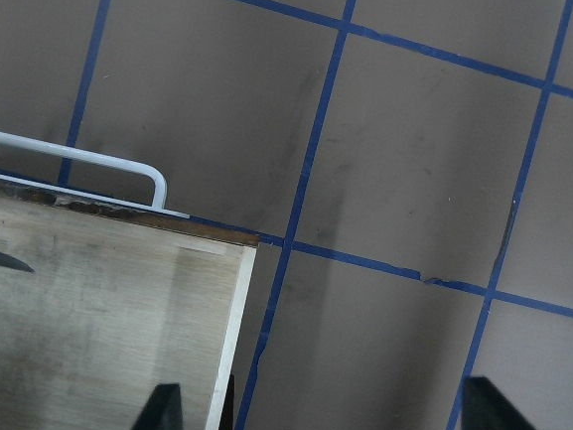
Operator: Estimate the distance between the camera and the spot at pixel (63,416).
Robot: 364 mm
Operator: Please determine how far apart the spot at pixel (63,416) and the spot at pixel (58,386) are.
Robot: 24 mm
Operator: quick q: the spot at pixel (404,384) under 900 mm from the cam?
Robot: Yep
Operator: Find the distance between the spot at pixel (302,282) and the camera.
Robot: 500 mm
Operator: Could you figure out which of the spot at pixel (58,386) and the spot at pixel (528,65) is farther away?
Robot: The spot at pixel (528,65)
Operator: Which has more distance from the camera: the spot at pixel (418,116) or the spot at pixel (196,248)?
Robot: The spot at pixel (418,116)
